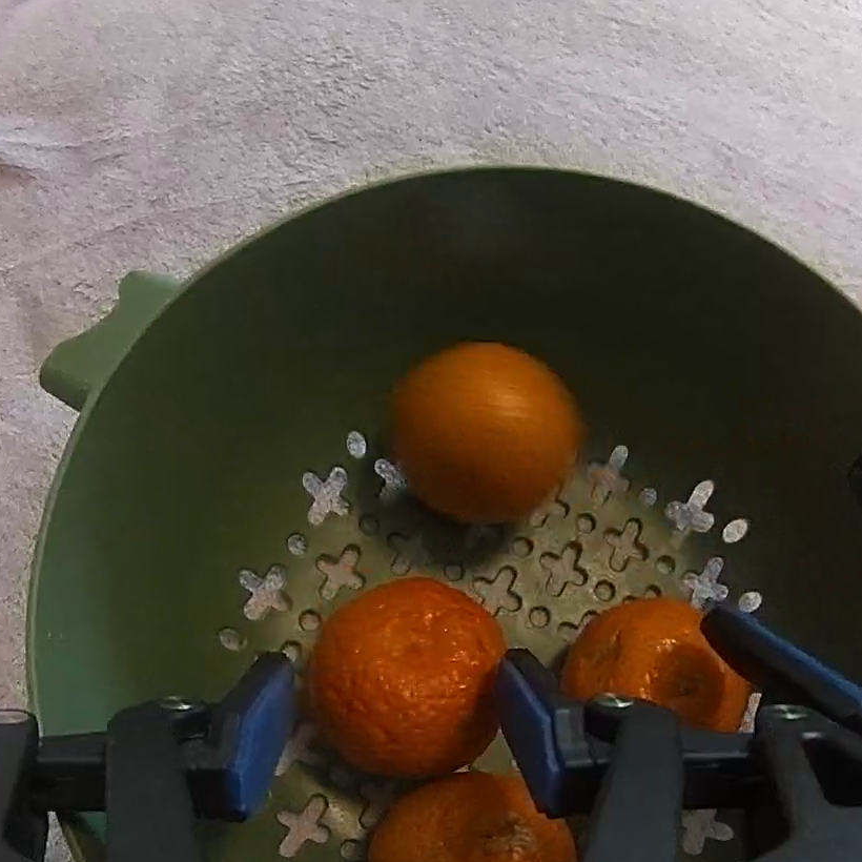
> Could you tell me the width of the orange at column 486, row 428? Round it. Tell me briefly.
The orange at column 486, row 428 measures 5 centimetres across.
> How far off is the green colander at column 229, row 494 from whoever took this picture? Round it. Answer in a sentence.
The camera sees the green colander at column 229, row 494 at a depth of 18 centimetres.
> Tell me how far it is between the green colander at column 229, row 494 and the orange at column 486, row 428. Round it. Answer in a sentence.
distance from the green colander at column 229, row 494 to the orange at column 486, row 428 is roughly 6 centimetres
